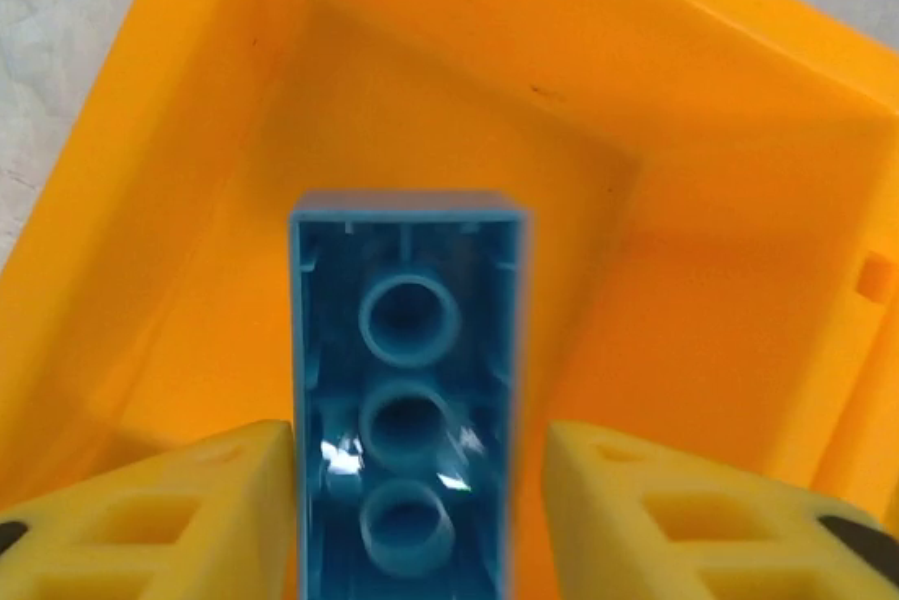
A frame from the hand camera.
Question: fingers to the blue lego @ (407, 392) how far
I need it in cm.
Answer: Around 1.0 cm

